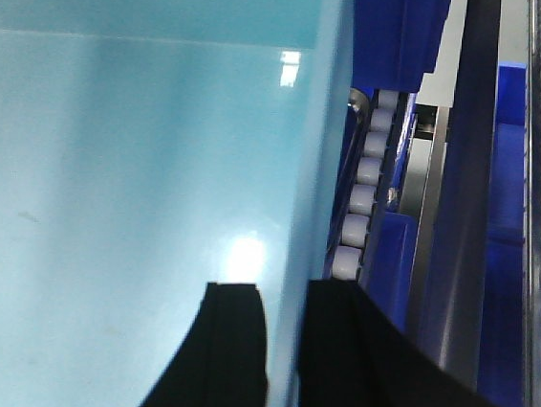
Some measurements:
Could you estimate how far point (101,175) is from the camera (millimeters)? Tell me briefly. The depth at point (101,175) is 213 mm.
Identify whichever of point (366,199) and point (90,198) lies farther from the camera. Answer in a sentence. Out of point (366,199) and point (90,198), the one further from the camera is point (366,199).
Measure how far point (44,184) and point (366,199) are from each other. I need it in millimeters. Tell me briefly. Straight-line distance, point (44,184) to point (366,199): 302 mm.
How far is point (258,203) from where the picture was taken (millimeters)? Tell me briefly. The camera sees point (258,203) at a depth of 210 mm.
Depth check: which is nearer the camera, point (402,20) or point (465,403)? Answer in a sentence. Measured from the camera, the closer of point (402,20) and point (465,403) is point (465,403).
